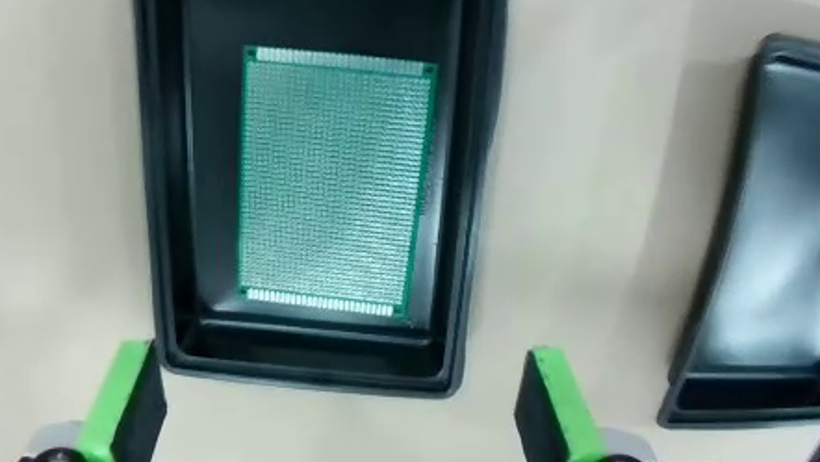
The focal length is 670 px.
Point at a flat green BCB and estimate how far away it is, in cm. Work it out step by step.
Position in the image: (340, 180)
Edges: (241, 177), (424, 189)
Apparent size = sqrt((424 - 241)^2 + (189 - 177)^2) = 183 px
Real size ≈ 8.0 cm
Distance from the camera = focal length * real size / apparent size = 670 * 8.0 / 183 = 29.3 cm
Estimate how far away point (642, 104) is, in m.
0.262
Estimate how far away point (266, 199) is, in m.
0.294
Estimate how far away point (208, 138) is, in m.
0.287
